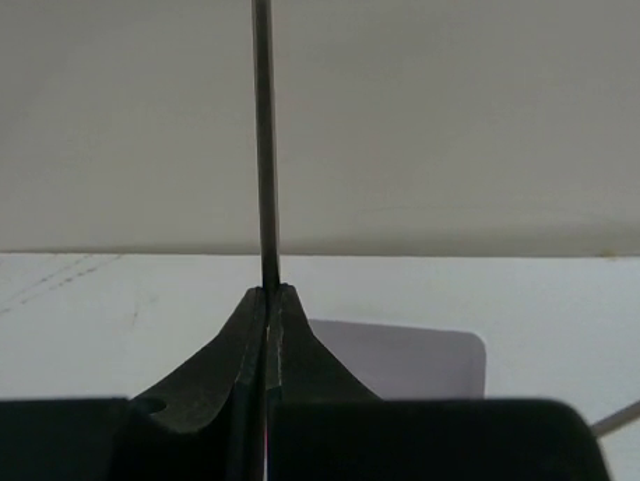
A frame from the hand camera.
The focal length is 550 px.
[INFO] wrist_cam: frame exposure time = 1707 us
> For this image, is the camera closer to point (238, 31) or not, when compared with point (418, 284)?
yep
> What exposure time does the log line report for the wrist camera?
The log reports an exposure time of 1707 us.
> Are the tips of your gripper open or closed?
They are closed together.
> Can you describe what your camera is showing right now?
A dark gripper is holding a thin grey stick in front of a white surface with a pale rounded-corner object on it and a plain greyish wall behind.
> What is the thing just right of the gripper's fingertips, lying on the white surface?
It is a flat, pale greyish-lilac object with rounded corners, though I can't tell exactly what it is.
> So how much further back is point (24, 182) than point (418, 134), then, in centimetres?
roughly 10.9 cm
